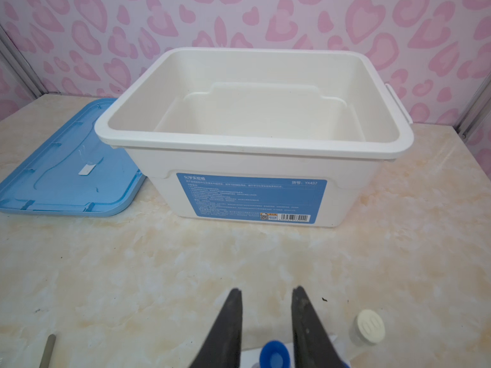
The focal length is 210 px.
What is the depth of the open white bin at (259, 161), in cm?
20.5
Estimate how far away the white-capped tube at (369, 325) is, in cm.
12.1
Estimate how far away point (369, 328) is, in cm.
11.6
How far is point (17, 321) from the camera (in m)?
0.259
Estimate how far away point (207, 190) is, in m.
0.276
